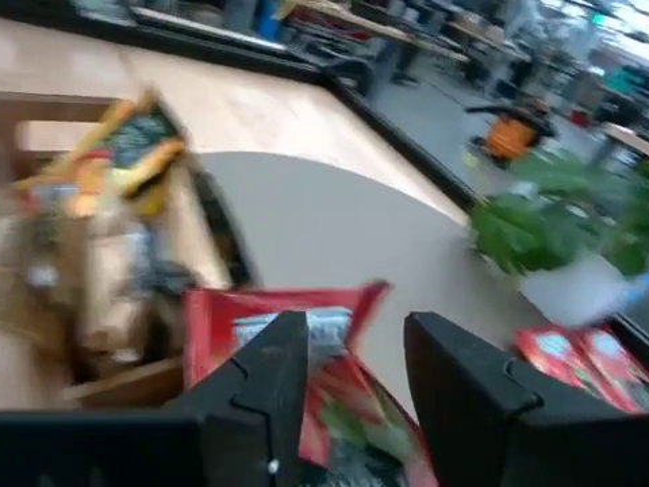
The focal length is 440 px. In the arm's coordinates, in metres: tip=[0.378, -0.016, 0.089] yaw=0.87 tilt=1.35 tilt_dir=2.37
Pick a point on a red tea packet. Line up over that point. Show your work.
Red tea packet: at (333, 380)
Going straight down, the gripper lands at: (341, 348)
Error right in the image ≈ 0.003 m
Error up in the image ≈ 0.001 m
Image right, in the arm's axes = (cos(yaw), sin(yaw)) = (cos(0.87), sin(0.87)) = (0.645, 0.764)
Image up, in the arm's axes = (-sin(yaw), cos(yaw)) = (-0.764, 0.645)
Move = error right × image right + error up × image up = 0.003 × (0.645, 0.764) + 0.001 × (-0.764, 0.645) = (0.001, 0.003) m
Goal = tip + move = (0.378, -0.016) + (0.001, 0.003) = (0.379, -0.013) m
Length of the move = √(0.001² + 0.003²) = 0.003 m
Lined up to begin with (within 0.02 m)? 0.003 < 0.02, so yes
